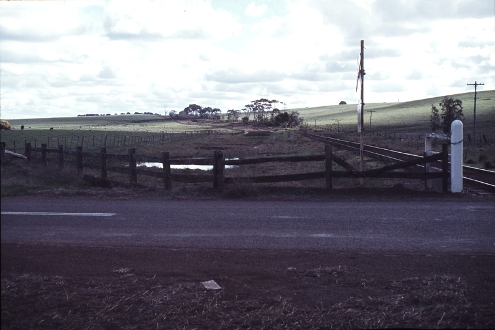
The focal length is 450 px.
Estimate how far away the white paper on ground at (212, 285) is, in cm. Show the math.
Edges: (201, 282), (222, 288)
Actual size ≈ 24.7 cm
Apparent size = √((222 − 201)² + (288 − 282)²) = 22 px
Depth = focal length × actual size ÷ apparent size = 450 × 24.7 ÷ 22 = 505.2 cm
